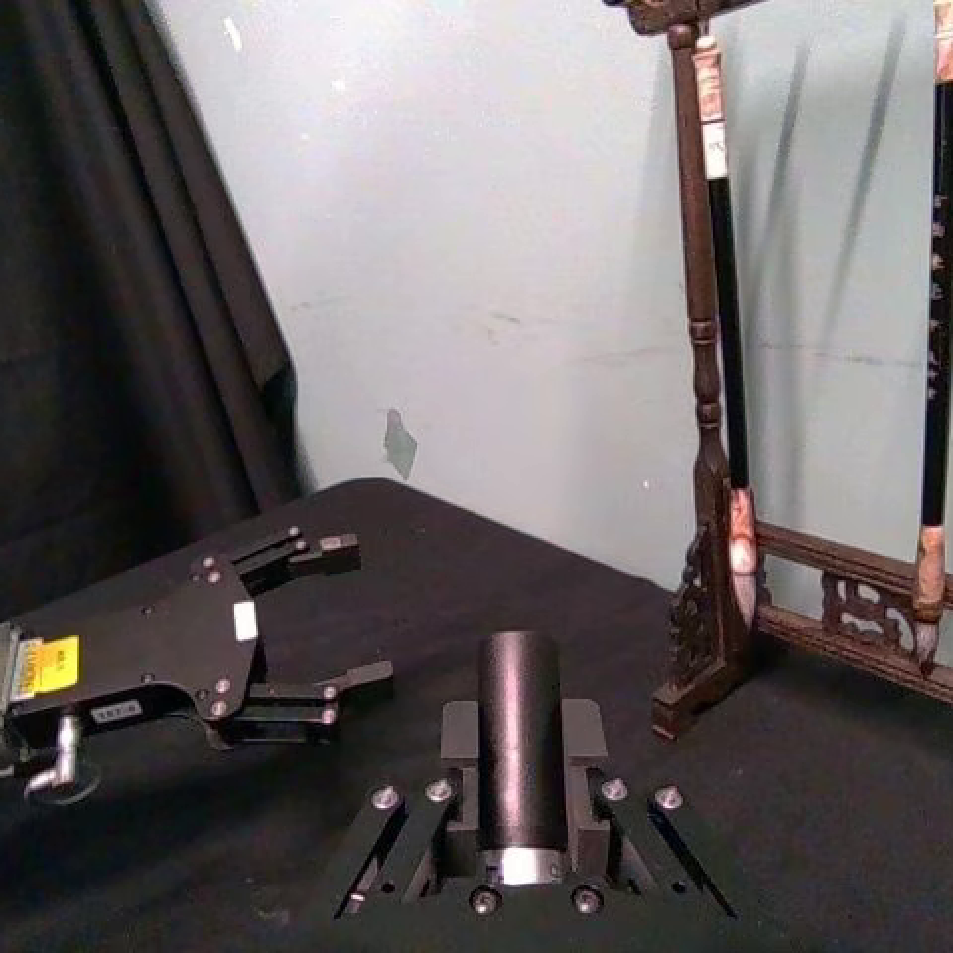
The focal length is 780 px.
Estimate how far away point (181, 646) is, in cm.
31.8
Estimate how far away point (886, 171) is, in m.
0.325
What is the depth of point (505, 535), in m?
0.653
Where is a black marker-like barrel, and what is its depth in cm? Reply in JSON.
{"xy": [521, 703], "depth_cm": 14.9}
